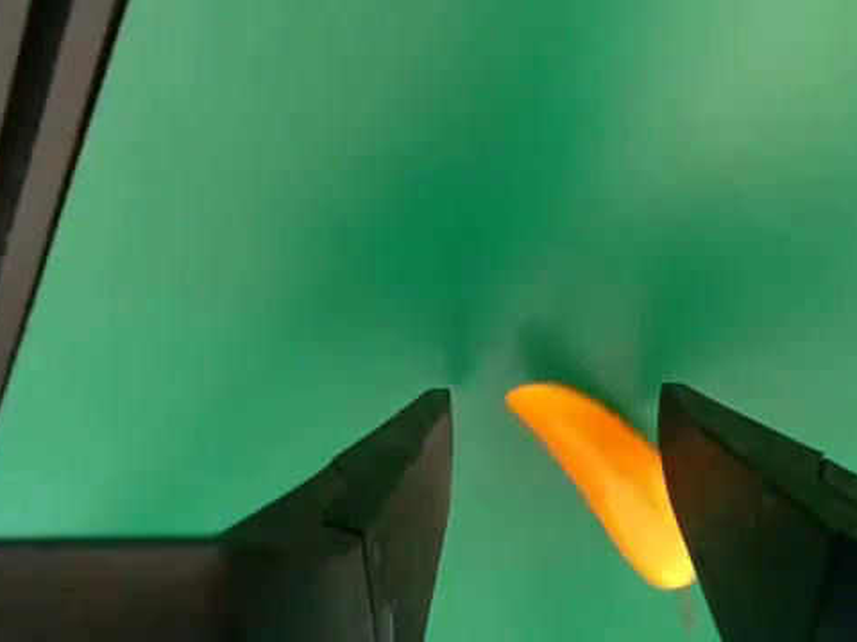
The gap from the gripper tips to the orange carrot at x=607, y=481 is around 1.7 centimetres.
